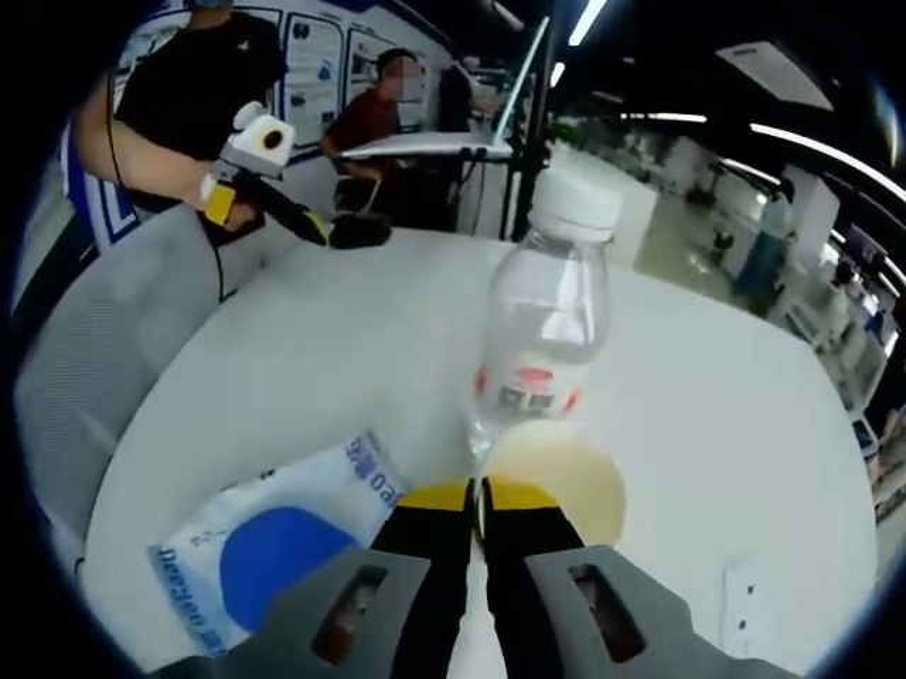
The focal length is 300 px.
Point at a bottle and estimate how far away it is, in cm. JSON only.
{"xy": [545, 318], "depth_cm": 10.9}
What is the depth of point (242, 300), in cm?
30.3
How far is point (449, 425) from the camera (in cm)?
21.9
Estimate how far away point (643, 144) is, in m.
3.241
